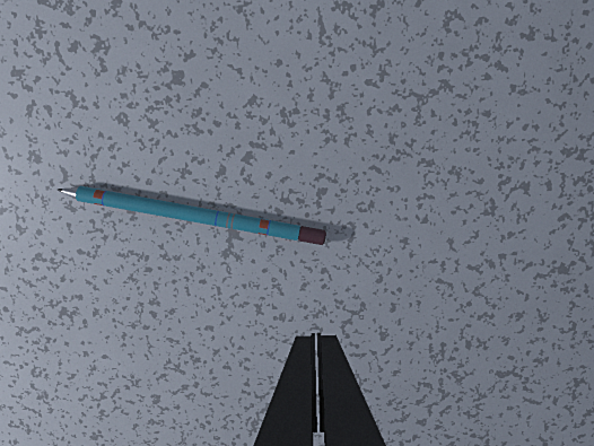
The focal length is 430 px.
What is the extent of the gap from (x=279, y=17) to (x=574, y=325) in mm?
240

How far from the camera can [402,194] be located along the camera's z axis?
23.3cm

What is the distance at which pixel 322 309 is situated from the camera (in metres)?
0.25

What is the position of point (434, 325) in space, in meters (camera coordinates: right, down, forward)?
(0.082, 0.061, 0.254)

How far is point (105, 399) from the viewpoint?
0.916 feet

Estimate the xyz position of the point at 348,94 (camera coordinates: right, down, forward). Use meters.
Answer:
(0.027, -0.067, 0.220)

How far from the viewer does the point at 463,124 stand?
221 mm

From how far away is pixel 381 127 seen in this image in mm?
223

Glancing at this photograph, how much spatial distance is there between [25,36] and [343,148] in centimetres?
17.3

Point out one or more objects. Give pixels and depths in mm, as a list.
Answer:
- pen (197, 215): 233 mm

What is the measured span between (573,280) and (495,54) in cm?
13.5

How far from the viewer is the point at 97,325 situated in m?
0.27

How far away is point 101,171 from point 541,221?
0.803ft

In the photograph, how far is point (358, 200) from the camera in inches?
9.25

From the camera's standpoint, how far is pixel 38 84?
22.6 centimetres
